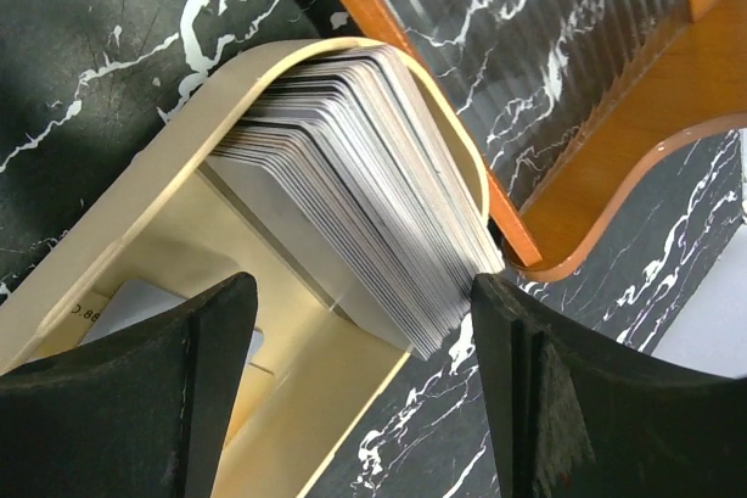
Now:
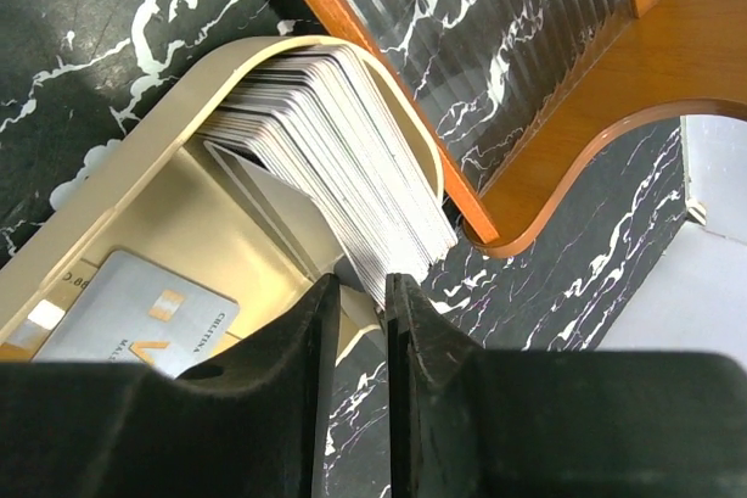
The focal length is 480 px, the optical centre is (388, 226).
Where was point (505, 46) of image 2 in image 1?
[564, 39]
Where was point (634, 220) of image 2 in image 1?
[689, 224]
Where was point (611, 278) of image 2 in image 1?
[664, 284]
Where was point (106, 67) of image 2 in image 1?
[154, 64]
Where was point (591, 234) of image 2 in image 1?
[646, 239]
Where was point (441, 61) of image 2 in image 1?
[497, 55]
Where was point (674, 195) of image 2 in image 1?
[731, 196]
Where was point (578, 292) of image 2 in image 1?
[631, 300]
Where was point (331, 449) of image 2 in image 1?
[379, 468]
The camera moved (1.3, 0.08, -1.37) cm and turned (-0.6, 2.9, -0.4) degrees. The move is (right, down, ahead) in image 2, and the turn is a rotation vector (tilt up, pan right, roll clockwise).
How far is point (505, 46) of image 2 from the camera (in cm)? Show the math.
Same point in image 1: (564, 39)
Lens distortion: small
With the camera's turn undone = (564, 39) rotated by (0.6, -2.9, 0.4) degrees = (539, 38)
Parallax in x = 539 - 505 = 34 px
Pixels from centre = 539 - 388 = 151 px
Depth = (focal length × move right - pixels from centre × move ahead) / parallax = (480 × 1.3 - 151 × (-1.37)) / 34 = (624 - (-206.87)) / 34 = 830.87 / 34 = 24.4 cm
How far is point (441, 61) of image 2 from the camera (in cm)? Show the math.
Same point in image 1: (497, 55)
Lens distortion: small
With the camera's turn undone = (497, 55) rotated by (0.6, -2.9, 0.4) degrees = (473, 52)
Parallax in x = 473 - 441 = 32 px
Pixels from centre = 473 - 388 = 85 px
Depth = (focal length × move right - pixels from centre × move ahead) / parallax = (480 × 1.3 - 85 × (-1.37)) / 32 = (624 - (-116.45)) / 32 = 740.45 / 32 = 23.1 cm
